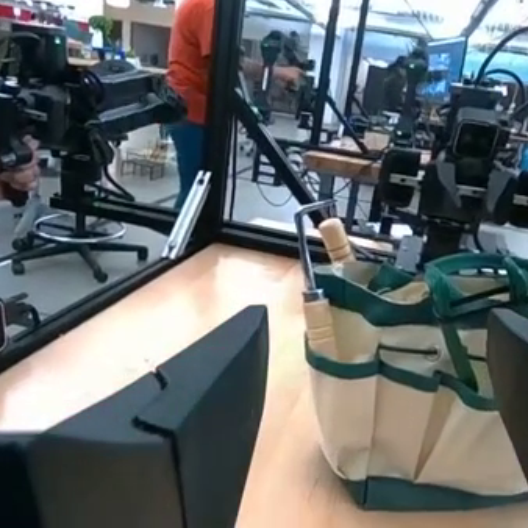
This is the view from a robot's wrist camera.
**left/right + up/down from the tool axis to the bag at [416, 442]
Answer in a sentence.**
The horizontal and vertical correction to target the bag at [416, 442] is 4.0 cm right and 17.2 cm down.

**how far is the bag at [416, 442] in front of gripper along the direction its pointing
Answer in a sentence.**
The bag at [416, 442] lies ahead of the gripper tips, along the gripper axis, by 15.7 cm.

